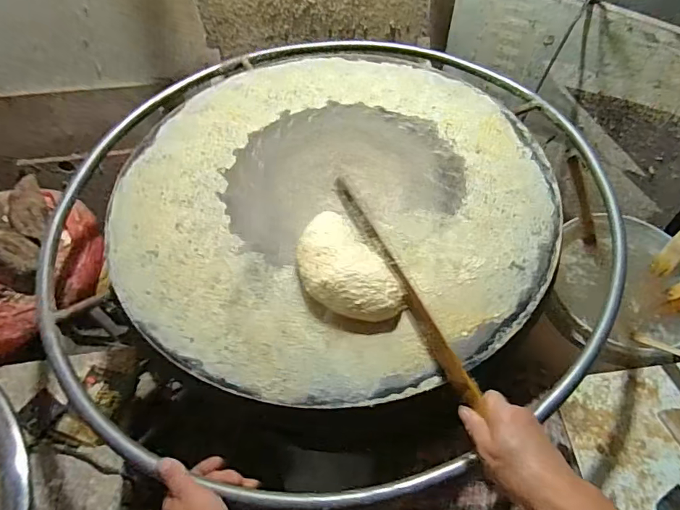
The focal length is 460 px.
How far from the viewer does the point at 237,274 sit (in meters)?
0.611

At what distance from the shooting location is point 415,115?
0.763 m

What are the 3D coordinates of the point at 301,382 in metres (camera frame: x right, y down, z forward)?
(-0.041, 0.145, 0.533)

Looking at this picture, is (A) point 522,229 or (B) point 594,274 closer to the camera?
(A) point 522,229

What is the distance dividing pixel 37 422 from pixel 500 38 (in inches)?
42.47

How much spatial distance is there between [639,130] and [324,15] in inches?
27.68

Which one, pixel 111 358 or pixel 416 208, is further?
pixel 111 358

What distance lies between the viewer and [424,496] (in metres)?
0.585

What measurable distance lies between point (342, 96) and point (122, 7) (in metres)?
0.512

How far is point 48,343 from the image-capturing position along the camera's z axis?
618 mm

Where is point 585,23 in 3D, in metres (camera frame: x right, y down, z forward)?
(0.464, -0.437, 0.822)

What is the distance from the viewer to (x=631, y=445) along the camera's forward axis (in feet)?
2.034

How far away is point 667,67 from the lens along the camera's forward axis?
771mm

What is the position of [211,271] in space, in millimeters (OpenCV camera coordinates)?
(-163, 21, 617)

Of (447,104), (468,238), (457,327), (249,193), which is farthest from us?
(447,104)

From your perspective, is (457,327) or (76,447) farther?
(76,447)

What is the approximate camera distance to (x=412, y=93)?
0.791 m

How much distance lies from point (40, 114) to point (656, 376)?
1.374 metres

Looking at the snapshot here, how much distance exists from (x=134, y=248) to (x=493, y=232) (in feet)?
1.586

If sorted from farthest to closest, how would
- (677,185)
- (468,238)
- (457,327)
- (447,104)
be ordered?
(677,185)
(447,104)
(468,238)
(457,327)

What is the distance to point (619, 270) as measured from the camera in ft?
1.956

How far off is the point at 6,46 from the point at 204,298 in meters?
0.818

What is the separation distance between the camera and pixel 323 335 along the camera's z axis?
55.9 centimetres
